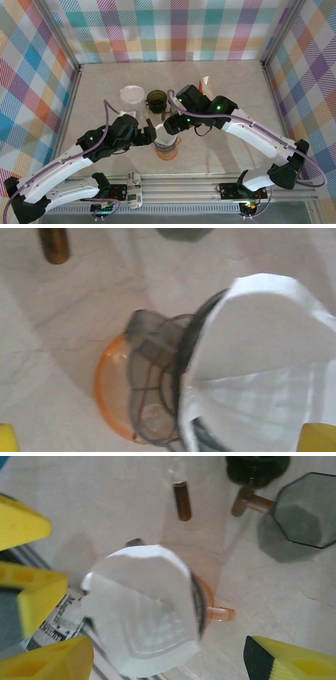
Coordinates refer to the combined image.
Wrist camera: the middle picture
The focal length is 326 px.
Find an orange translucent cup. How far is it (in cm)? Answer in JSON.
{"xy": [109, 396], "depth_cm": 28.7}
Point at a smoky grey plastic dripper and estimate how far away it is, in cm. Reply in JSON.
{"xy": [153, 382], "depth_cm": 20.5}
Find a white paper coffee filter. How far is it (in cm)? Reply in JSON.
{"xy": [274, 384], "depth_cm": 19.3}
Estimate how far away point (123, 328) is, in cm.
30.5
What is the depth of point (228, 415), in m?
0.199
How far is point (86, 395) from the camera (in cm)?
28.1
